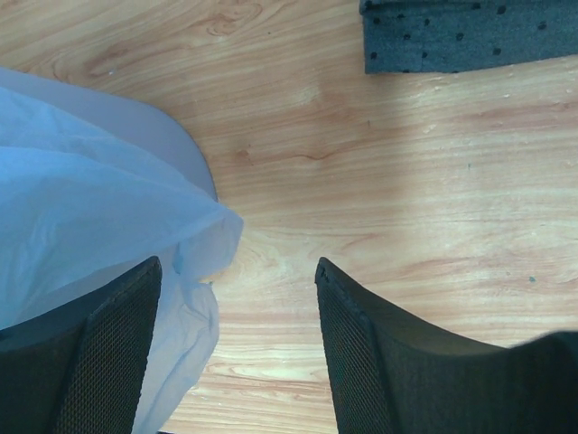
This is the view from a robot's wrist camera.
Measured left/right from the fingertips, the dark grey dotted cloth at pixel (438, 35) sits 4.6 in to the right.
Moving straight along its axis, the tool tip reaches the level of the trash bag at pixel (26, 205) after 0.7 in.
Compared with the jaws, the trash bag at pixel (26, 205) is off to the left.
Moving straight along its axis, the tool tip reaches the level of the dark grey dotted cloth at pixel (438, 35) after 6.0 in.
